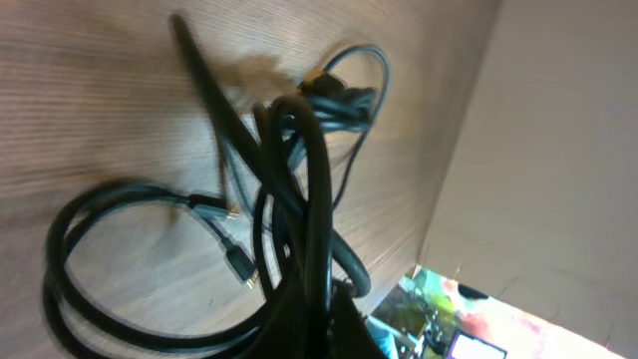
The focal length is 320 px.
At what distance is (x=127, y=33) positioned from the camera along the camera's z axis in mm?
141

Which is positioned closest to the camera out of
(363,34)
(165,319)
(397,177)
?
(165,319)

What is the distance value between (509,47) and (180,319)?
82.5cm

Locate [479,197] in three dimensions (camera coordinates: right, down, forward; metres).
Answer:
(0.402, 0.044, 0.808)

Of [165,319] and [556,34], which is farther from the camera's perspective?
[556,34]

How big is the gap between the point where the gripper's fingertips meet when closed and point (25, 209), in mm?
127

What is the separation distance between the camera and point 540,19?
2.249 feet

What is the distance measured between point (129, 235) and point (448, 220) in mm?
826

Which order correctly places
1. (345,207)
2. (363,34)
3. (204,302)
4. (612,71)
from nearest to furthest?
(204,302) < (363,34) < (345,207) < (612,71)

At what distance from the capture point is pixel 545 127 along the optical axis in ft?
2.324

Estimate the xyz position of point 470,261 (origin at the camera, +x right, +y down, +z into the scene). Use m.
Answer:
(0.398, 0.215, 0.852)

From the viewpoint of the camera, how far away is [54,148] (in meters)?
0.133

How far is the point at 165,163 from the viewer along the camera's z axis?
177 mm

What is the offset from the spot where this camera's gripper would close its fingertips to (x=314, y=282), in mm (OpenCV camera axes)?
(0, -9, -17)

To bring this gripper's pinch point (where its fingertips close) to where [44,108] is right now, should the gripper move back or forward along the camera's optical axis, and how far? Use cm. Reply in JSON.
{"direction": "forward", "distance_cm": 3.1}

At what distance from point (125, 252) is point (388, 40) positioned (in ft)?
1.002

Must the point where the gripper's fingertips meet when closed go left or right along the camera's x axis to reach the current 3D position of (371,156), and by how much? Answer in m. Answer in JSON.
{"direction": "right", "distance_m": 0.065}

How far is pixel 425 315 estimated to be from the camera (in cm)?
241.3

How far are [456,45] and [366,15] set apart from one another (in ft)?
1.038

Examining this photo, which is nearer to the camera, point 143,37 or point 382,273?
point 143,37

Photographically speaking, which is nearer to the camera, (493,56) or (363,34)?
(363,34)

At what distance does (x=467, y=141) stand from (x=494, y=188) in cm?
13.5

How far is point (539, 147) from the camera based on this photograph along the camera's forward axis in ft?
2.361

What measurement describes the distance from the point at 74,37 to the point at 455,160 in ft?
2.718

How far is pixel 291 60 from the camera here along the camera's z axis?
231 mm

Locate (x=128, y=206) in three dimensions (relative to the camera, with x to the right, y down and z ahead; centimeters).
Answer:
(-10.0, 1.4, 16.7)

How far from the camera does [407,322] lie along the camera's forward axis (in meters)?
2.328
